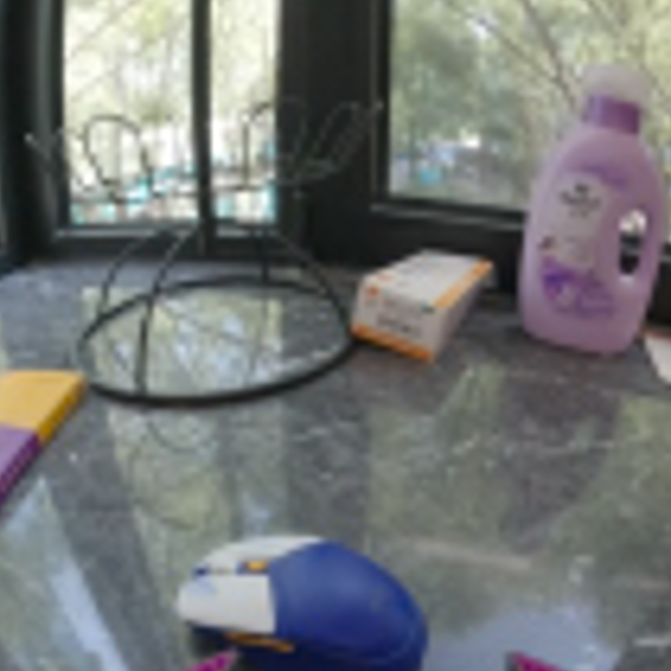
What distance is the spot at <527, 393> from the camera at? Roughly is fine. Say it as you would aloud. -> forty-two centimetres
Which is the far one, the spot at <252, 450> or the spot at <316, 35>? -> the spot at <316, 35>
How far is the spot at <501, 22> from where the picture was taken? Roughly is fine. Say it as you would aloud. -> fifty-four centimetres
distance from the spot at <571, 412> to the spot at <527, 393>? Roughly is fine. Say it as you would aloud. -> four centimetres
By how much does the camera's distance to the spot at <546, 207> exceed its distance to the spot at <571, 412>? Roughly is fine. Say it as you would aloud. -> seven centimetres
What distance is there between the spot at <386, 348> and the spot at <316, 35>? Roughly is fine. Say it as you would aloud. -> thirty-five centimetres
